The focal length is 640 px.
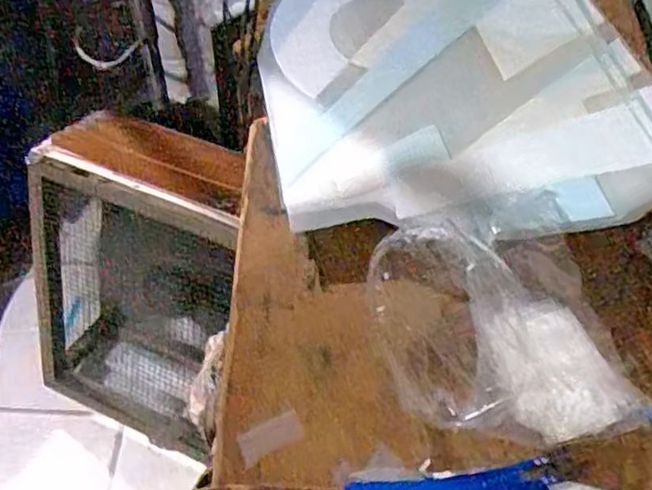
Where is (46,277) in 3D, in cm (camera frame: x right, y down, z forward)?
(-56.3, 6.6, 124.2)

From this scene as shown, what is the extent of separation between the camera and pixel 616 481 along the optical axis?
628 mm

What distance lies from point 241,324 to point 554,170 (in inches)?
15.35

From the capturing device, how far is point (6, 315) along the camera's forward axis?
1552mm

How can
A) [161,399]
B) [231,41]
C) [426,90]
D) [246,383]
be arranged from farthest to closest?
[161,399] → [231,41] → [426,90] → [246,383]

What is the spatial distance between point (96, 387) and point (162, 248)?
0.364 meters

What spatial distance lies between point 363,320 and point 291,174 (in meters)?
0.191

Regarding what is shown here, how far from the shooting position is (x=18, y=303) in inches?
61.56

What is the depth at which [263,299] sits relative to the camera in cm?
69.4

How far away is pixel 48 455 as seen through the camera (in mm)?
1410

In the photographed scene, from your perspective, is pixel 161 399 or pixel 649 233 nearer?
pixel 649 233

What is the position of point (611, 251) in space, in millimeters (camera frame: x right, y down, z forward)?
(299, 5, 702)

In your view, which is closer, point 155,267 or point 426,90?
point 426,90

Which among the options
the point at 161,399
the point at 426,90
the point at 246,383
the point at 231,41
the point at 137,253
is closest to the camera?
the point at 246,383

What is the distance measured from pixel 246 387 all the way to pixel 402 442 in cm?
15.9

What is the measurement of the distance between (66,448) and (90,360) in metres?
0.197

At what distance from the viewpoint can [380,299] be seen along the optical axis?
2.215 ft

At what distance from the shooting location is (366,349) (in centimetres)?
66.1

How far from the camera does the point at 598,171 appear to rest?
0.751 m

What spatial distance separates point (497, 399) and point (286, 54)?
19.67 inches

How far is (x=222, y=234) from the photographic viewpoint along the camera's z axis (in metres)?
1.003

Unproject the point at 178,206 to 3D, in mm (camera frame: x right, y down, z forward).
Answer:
(-237, -61, 1002)

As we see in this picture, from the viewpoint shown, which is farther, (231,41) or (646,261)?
(231,41)
